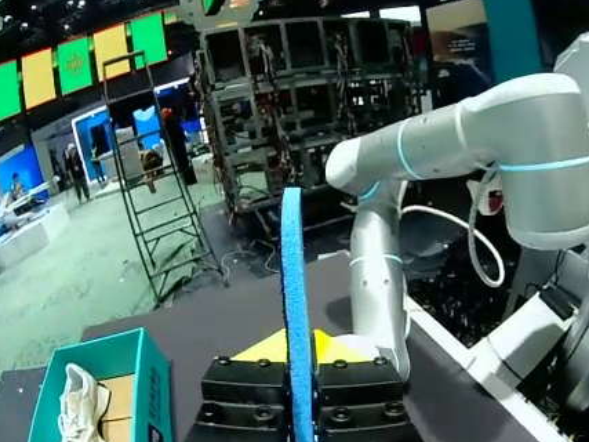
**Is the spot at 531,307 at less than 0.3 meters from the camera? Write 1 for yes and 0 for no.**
0

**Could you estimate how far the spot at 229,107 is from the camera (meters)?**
2.059

